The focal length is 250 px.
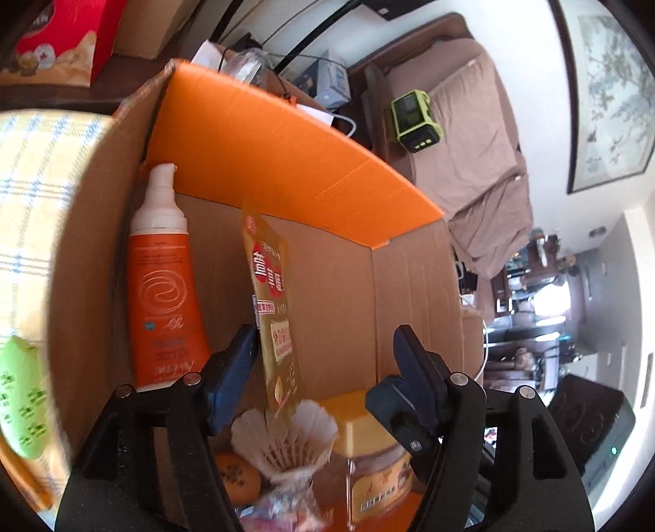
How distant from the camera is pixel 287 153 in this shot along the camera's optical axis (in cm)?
12.7

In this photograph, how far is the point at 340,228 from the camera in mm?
226

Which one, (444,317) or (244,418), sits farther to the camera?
(444,317)

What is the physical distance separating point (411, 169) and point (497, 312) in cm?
186.8

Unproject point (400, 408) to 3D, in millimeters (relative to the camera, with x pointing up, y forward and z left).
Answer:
(-70, 105, -37)

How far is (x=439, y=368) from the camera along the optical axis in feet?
0.265

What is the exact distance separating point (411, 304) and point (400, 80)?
676mm

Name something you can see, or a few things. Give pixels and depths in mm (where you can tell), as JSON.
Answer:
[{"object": "cardboard box", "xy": [336, 286], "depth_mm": 228}, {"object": "checked cloth", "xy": [37, 172]}, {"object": "shuttlecock", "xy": [286, 438]}]

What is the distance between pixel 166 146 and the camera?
102 mm

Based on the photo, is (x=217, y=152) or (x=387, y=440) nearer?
(x=217, y=152)

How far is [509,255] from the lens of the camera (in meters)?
1.480

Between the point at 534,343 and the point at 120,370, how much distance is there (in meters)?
3.066

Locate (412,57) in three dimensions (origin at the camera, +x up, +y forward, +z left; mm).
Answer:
(630, 545, -266)

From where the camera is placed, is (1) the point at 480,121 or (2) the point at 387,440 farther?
(1) the point at 480,121

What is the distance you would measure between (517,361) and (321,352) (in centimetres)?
232.4

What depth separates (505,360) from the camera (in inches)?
69.31

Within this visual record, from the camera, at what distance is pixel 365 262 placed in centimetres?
26.4

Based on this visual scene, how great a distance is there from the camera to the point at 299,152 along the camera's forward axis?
0.419 feet
